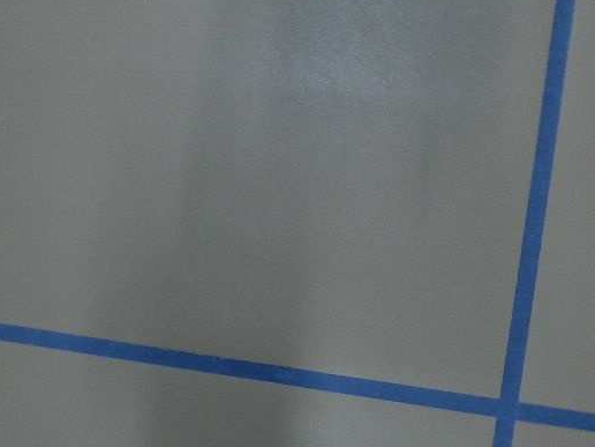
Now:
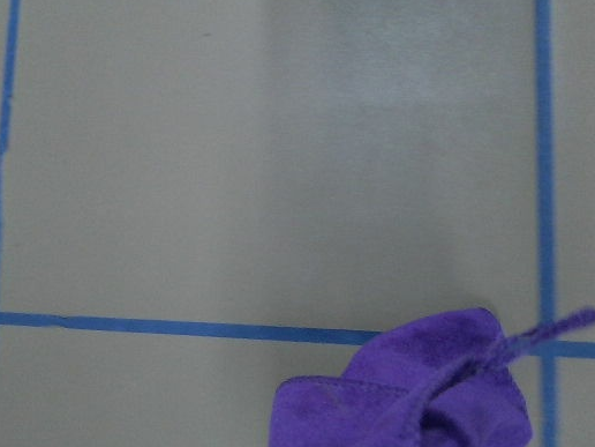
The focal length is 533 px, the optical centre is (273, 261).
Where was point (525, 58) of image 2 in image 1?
[536, 65]
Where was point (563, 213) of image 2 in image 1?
[553, 259]
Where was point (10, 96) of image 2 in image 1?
out of view
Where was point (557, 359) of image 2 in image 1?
[522, 427]
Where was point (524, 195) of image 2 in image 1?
[511, 232]
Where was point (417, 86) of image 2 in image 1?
[405, 79]
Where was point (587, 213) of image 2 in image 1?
[580, 262]
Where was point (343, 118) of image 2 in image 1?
[310, 106]
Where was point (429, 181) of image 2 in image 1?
[404, 200]
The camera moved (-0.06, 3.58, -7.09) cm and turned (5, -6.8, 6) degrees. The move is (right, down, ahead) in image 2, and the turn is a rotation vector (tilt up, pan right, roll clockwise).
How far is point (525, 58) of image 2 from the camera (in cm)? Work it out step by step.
In image 1: (536, 65)
Lens distortion: small
Corrected for the turn = (536, 65) rotated by (-5, 6.8, -6) degrees = (589, 75)
Disparity in x = 589 - 525 = 64 px
Pixels from centre = 589 - 273 = 316 px
Depth = (focal length × move right - pixels from centre × move ahead) / disparity = (533 × (-0.06) - 316 × (-7.09)) / 64 = (-31.98 - (-2240.44)) / 64 = 2208.46 / 64 = 34.5 cm
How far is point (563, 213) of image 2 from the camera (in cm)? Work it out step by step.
In image 1: (553, 259)
Lens distortion: small
Corrected for the turn = (553, 259) rotated by (-5, 6.8, -6) degrees = (640, 272)
Disparity in x = 640 - 563 = 77 px
Pixels from centre = 640 - 273 = 367 px
Depth = (focal length × move right - pixels from centre × move ahead) / disparity = (533 × (-0.06) - 367 × (-7.09)) / 77 = (-31.98 - (-2602.03)) / 77 = 2570.05 / 77 = 33.4 cm
